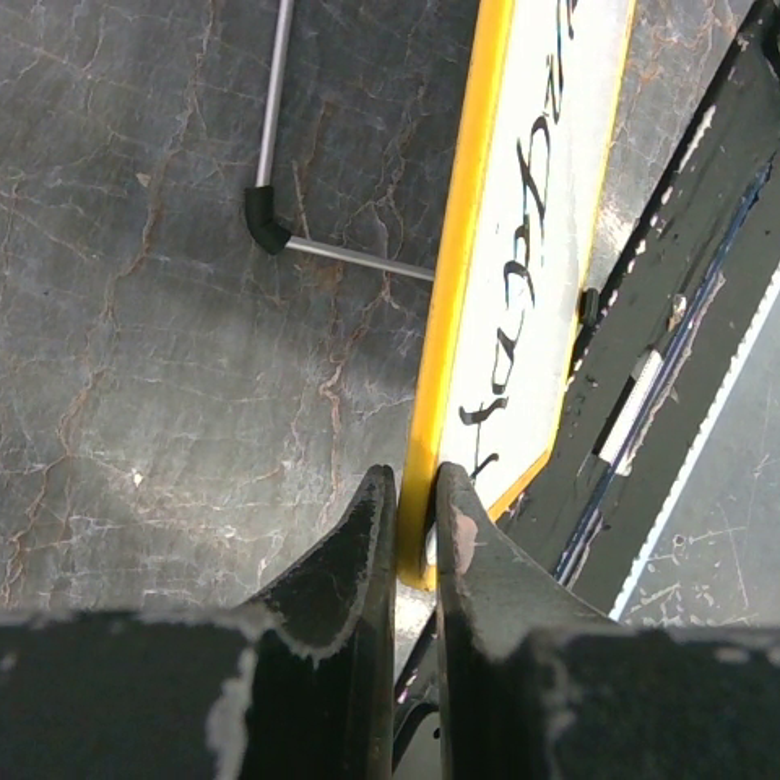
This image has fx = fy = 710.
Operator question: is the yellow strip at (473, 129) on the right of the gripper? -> Yes
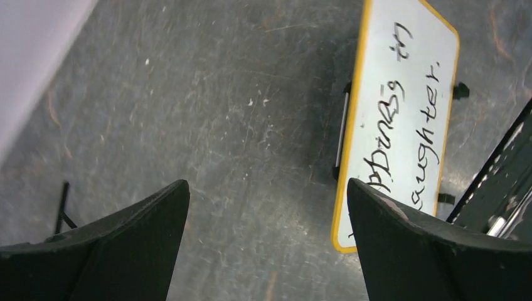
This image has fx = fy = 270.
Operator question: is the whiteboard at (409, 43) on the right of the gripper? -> Yes
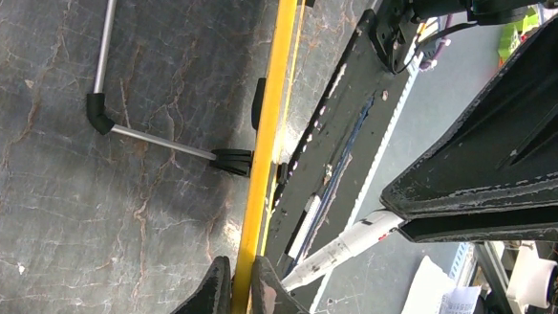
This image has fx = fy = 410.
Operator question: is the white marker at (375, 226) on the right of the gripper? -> Yes
